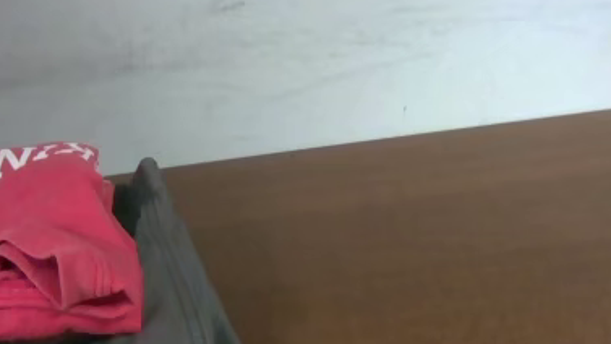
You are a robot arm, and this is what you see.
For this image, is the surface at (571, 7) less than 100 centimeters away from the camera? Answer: yep
